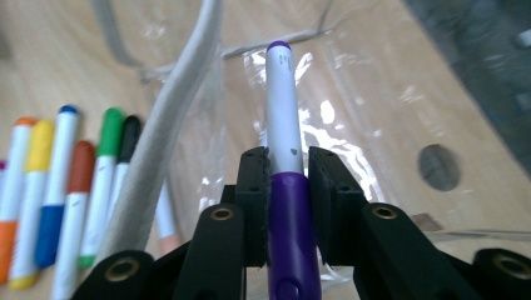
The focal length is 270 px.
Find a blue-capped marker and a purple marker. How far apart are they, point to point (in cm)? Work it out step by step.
Blue-capped marker: pixel (51, 209), depth ≈ 21.5 cm
Purple marker: pixel (293, 268), depth ≈ 7.9 cm
Gap in the image plane ≈ 17.9 cm
Depth gap = 21.5 − 7.9 = 13.6 cm
Straight-line distance = √(gap in the image plane² + depth gap²) = √(17.9² + 13.6²) = 22.5 cm
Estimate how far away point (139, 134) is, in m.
0.246
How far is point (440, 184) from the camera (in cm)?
27.8
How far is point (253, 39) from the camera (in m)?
0.297
